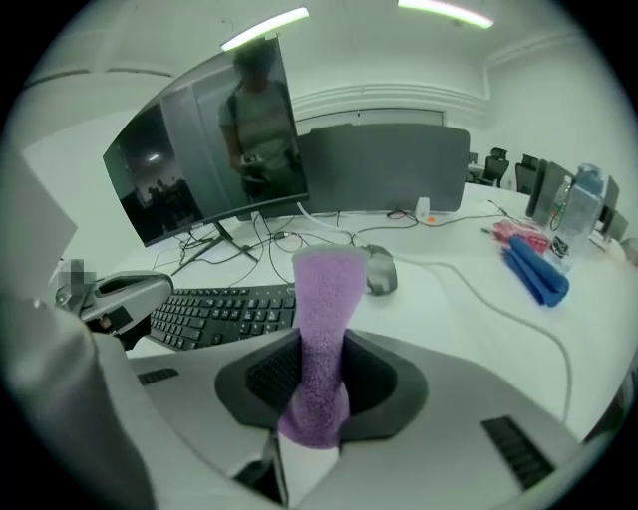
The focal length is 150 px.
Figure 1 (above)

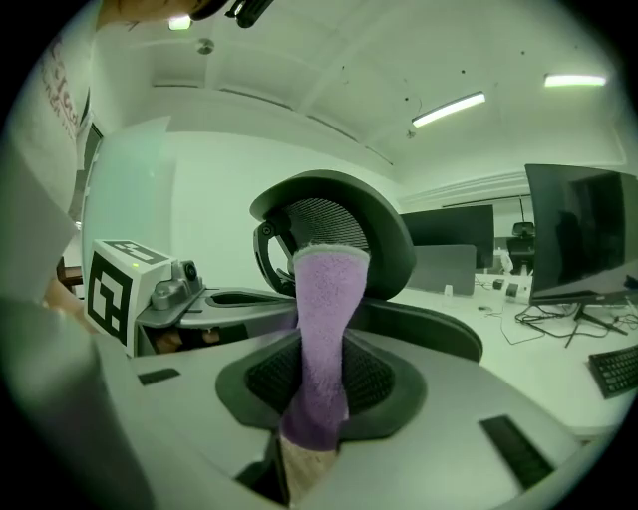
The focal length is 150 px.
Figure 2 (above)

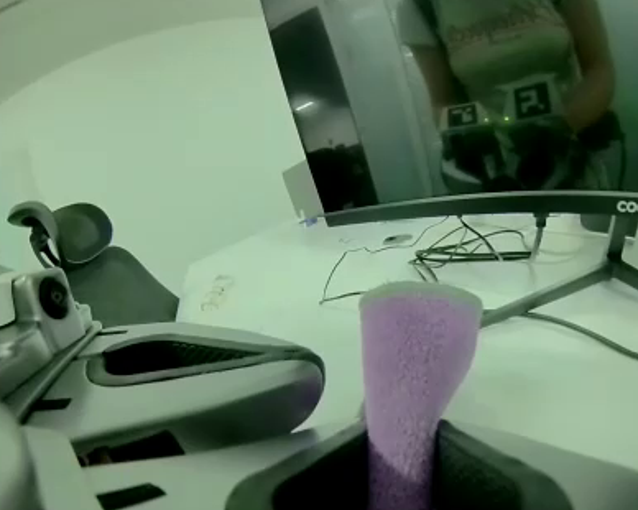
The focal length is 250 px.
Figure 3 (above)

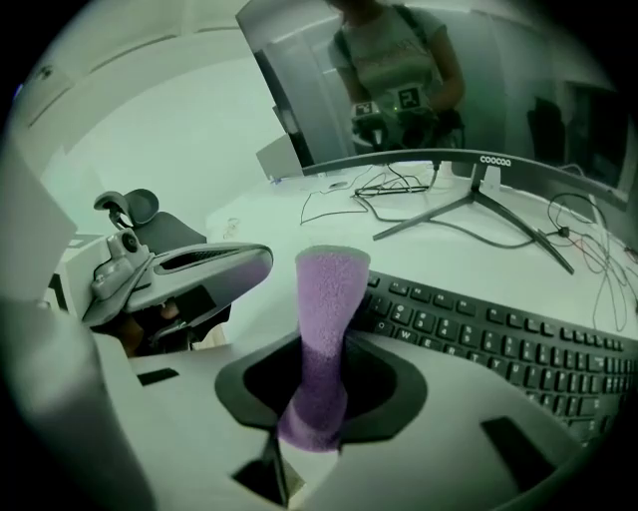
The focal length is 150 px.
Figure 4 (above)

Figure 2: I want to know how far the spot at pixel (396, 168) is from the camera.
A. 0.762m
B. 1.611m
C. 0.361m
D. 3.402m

D

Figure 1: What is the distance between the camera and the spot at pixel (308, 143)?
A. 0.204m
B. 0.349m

B

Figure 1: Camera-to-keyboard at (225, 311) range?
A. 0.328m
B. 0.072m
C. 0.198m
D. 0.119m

C

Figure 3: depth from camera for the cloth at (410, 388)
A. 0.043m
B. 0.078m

B

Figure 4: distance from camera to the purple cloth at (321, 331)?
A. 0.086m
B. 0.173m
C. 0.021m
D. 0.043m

A

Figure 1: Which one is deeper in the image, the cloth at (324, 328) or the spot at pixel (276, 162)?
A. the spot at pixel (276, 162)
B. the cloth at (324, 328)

A

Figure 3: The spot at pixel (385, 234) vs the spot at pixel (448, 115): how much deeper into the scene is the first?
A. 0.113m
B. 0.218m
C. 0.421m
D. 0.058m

C

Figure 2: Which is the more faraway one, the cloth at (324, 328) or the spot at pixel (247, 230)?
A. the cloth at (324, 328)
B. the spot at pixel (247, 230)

B

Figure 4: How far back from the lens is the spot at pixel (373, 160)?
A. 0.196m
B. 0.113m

A

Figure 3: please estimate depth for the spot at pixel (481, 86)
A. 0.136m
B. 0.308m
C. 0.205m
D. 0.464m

A

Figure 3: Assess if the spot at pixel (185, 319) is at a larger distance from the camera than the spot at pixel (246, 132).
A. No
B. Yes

A

